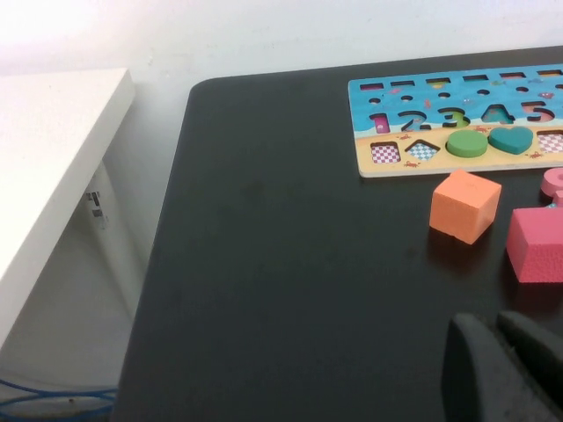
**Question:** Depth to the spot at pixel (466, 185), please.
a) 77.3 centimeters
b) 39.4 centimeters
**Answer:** b)

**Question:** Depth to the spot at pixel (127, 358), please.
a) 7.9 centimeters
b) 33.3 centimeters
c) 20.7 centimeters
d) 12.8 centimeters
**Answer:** b)

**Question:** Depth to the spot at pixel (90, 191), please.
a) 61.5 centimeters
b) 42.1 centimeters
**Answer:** a)

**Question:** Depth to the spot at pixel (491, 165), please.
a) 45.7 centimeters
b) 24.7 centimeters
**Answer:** a)

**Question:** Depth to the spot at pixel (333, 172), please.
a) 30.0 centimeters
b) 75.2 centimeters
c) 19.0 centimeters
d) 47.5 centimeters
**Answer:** d)

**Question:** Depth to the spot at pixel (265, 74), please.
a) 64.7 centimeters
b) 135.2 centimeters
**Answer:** a)

